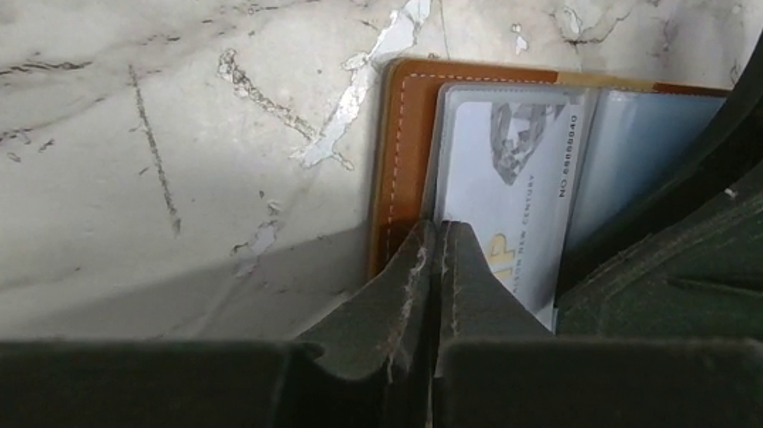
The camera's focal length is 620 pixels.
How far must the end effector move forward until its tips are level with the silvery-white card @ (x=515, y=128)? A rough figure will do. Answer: Roughly 28mm.
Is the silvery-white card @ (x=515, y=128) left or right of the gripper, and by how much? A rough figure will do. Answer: Estimate: 18mm right.
